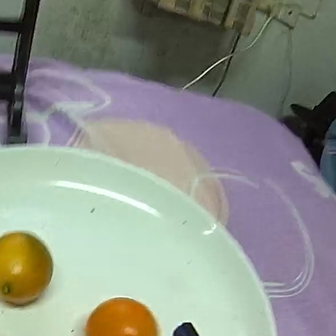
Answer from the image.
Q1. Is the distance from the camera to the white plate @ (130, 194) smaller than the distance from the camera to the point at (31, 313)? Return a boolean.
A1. False

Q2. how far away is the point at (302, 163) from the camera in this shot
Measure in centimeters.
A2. Close to 48.3 centimeters.

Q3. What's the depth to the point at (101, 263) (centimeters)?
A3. I'd say 22.4 centimeters.

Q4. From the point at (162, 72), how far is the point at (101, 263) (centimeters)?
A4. That's roughly 89.7 centimeters.

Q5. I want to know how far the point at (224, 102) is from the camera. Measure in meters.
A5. Roughly 0.540 meters from the viewpoint.

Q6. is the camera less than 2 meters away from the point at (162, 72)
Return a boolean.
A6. True

